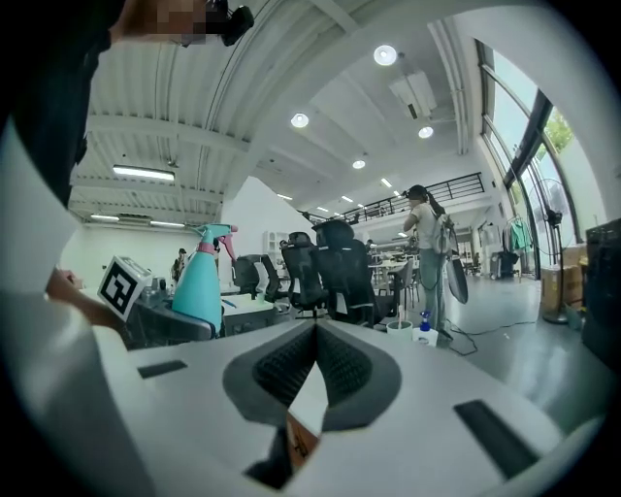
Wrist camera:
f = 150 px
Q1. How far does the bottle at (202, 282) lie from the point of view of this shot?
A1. Around 0.19 m

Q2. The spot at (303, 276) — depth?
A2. Around 1.52 m

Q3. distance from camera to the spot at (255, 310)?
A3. Around 1.10 m

